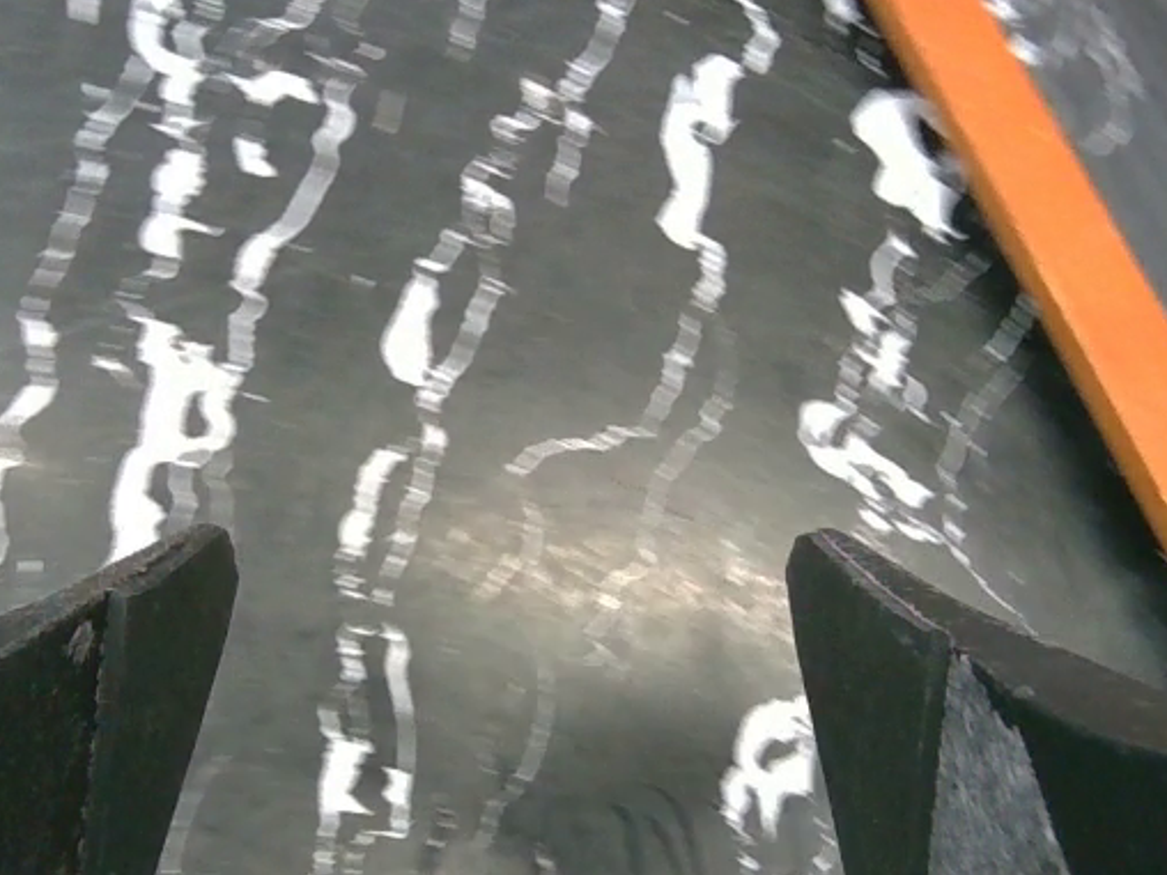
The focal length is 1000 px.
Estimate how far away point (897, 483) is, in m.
0.22
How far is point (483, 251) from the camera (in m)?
0.24
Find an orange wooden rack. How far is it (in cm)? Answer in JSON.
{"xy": [1099, 306], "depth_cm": 20.6}
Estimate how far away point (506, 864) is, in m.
0.21
